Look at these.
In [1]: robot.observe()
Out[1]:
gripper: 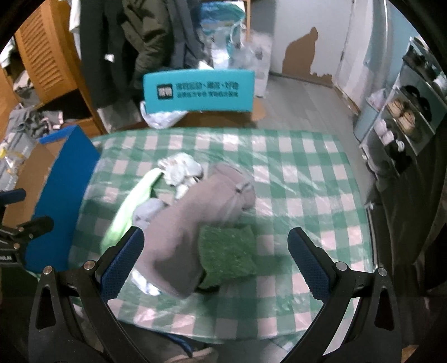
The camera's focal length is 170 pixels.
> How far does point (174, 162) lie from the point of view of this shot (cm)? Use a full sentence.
Looking through the camera, point (174, 162) is about 30.5cm away.
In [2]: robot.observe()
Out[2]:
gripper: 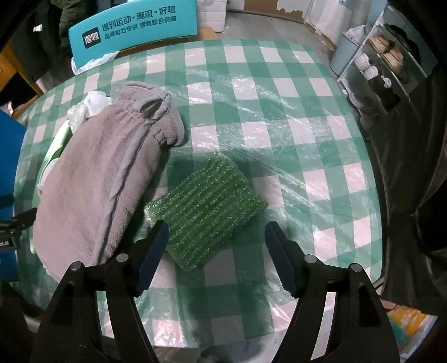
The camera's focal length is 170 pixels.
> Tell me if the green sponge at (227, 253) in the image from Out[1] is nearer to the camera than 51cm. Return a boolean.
true
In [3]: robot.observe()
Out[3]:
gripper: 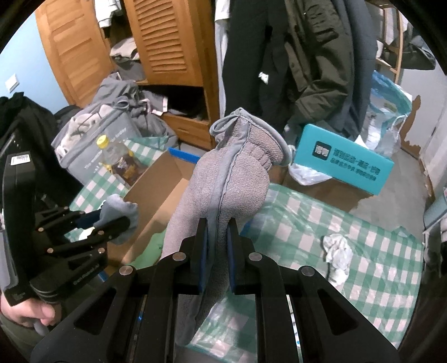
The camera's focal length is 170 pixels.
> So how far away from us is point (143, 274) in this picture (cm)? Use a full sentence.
Point (143, 274) sits 6.9cm from the camera.
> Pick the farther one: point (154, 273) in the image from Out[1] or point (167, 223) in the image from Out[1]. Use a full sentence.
In terms of distance to the camera, between point (154, 273) in the image from Out[1] and point (167, 223) in the image from Out[1] the larger belongs to point (167, 223) in the image from Out[1].
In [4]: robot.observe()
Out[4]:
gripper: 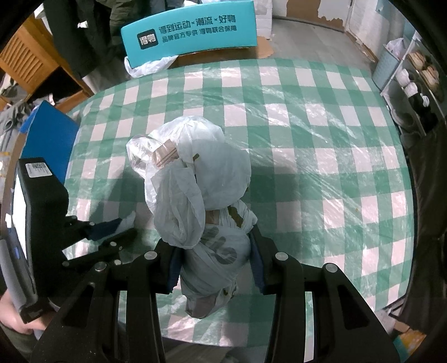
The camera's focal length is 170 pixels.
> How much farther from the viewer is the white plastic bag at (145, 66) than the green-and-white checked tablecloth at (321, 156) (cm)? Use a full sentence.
The difference in camera distance, the white plastic bag at (145, 66) minus the green-and-white checked tablecloth at (321, 156), is 17.0cm.
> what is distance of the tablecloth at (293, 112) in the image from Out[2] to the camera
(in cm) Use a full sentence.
Relative to the camera, the tablecloth at (293, 112) in the image from Out[2] sits at a depth of 19.3cm.
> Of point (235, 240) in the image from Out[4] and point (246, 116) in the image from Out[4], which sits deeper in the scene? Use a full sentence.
Of point (235, 240) in the image from Out[4] and point (246, 116) in the image from Out[4], the one farther from the camera is point (246, 116) in the image from Out[4].
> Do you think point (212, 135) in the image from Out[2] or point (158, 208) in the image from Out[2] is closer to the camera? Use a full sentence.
Of the two, point (212, 135) in the image from Out[2] and point (158, 208) in the image from Out[2], the one nearest the camera is point (158, 208) in the image from Out[2].
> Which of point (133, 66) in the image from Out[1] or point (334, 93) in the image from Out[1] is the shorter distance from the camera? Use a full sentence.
Of point (334, 93) in the image from Out[1] and point (133, 66) in the image from Out[1], the one nearer the lens is point (133, 66) in the image from Out[1].
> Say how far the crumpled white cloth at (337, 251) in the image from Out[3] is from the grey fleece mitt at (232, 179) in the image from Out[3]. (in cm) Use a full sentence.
From the crumpled white cloth at (337, 251) in the image from Out[3] to the grey fleece mitt at (232, 179) in the image from Out[3] it is 31.0cm.
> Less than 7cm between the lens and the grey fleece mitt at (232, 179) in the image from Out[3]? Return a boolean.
false
